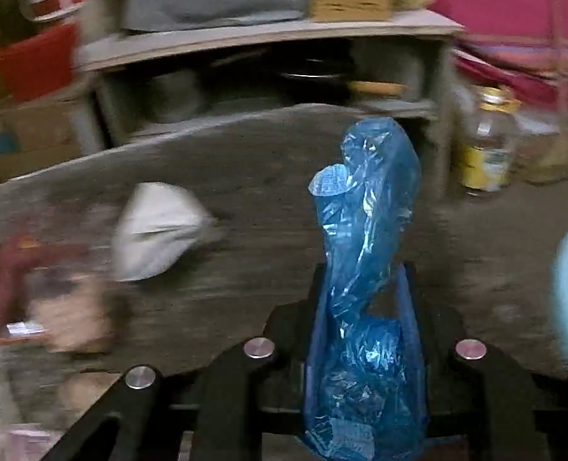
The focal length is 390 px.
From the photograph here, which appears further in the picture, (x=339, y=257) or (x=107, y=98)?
(x=107, y=98)

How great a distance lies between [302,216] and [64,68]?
729 mm

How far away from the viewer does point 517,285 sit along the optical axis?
0.719 ft

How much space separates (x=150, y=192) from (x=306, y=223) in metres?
0.132

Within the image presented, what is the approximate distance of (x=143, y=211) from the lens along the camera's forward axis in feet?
0.983

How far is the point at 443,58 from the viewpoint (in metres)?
0.678

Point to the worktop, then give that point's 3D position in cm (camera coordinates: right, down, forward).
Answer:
[250,170], at (-3.3, -5.7, 37.3)

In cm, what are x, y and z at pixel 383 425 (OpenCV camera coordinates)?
(2.1, 4.7, 8.3)

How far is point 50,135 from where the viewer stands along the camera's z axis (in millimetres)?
659

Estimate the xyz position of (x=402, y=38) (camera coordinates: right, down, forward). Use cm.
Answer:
(23.8, -40.4, 72.2)

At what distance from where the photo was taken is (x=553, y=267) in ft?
2.707

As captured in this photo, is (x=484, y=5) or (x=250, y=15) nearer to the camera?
(x=250, y=15)

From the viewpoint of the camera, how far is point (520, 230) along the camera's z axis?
93.8cm

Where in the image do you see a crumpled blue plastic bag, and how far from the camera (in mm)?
[367, 277], 105 mm

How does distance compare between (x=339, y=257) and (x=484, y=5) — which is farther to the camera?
(x=484, y=5)

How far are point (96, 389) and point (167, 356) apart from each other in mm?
54

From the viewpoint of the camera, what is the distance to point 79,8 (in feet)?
2.503

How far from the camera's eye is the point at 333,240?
0.112 m

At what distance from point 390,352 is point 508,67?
1307 mm
